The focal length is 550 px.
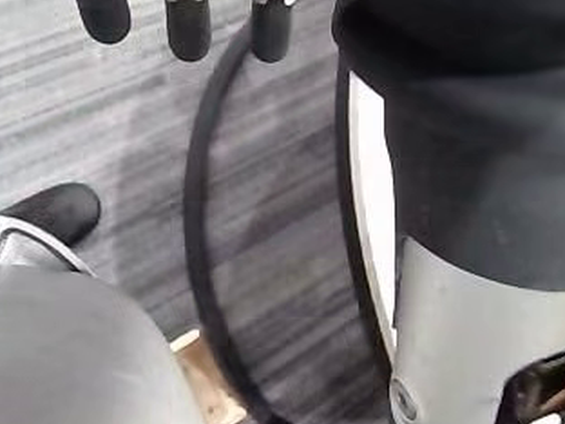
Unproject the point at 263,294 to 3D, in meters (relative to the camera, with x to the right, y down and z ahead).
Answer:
(-0.023, 0.092, 0.621)

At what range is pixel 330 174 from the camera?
666 millimetres

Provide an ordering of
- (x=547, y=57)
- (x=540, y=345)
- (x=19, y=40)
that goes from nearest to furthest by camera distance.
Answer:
(x=547, y=57), (x=540, y=345), (x=19, y=40)

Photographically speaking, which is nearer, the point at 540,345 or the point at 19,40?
the point at 540,345

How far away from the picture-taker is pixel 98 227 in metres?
0.56

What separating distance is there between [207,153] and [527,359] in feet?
1.80

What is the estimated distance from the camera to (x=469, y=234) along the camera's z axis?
0.07 metres

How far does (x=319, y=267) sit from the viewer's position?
651mm

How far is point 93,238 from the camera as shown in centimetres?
55.6

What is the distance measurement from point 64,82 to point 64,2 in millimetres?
88

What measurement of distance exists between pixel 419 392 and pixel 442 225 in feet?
0.11

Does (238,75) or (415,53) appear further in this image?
(238,75)

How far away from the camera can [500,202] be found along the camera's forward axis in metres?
0.07

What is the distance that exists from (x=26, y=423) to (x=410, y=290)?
13.3 centimetres

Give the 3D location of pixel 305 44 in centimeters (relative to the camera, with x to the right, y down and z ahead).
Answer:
(2.7, -20.6, 66.7)

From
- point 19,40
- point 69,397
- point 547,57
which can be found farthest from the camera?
point 19,40

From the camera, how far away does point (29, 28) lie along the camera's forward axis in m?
0.55

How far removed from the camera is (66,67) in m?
0.56

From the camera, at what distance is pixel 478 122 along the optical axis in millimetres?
62

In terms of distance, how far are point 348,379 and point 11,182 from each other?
0.43 metres

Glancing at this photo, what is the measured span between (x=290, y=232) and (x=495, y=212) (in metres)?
0.57

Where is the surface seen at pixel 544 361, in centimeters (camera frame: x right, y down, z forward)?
(3.7, 2.1, 8.3)

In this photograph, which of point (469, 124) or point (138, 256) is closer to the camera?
point (469, 124)
